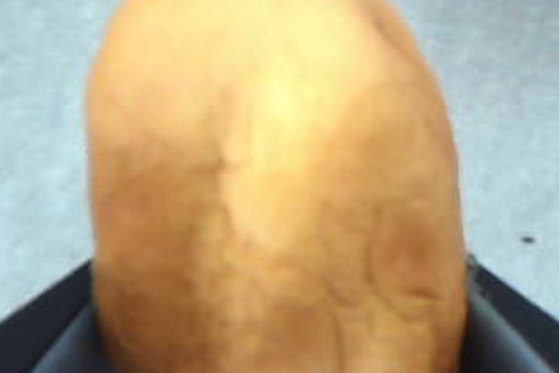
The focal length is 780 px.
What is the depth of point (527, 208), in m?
0.308
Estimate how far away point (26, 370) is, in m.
0.088
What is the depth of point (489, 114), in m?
0.306
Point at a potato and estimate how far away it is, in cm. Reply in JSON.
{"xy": [278, 261], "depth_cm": 8.8}
